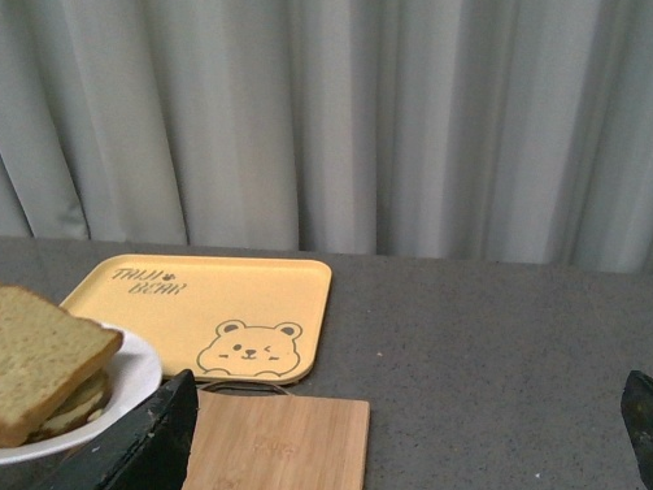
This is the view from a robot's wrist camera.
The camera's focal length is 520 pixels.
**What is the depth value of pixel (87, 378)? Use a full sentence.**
From where the picture was taken, pixel (87, 378) is about 0.391 m away.

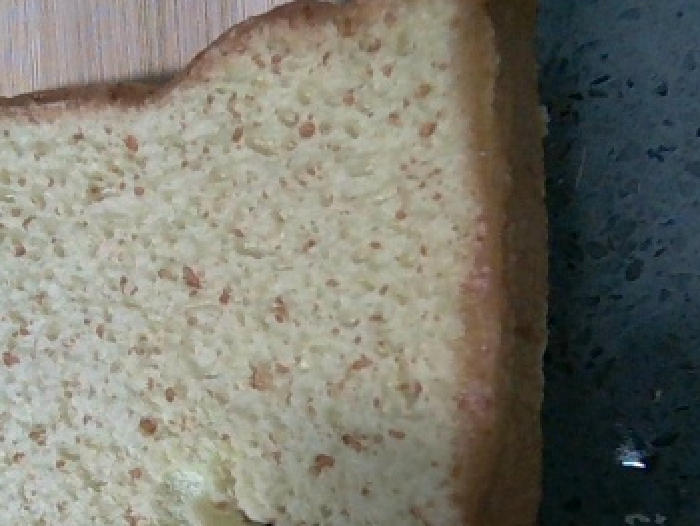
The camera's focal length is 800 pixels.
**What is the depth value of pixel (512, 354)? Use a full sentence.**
From where the picture was taken, pixel (512, 354) is about 0.082 m away.

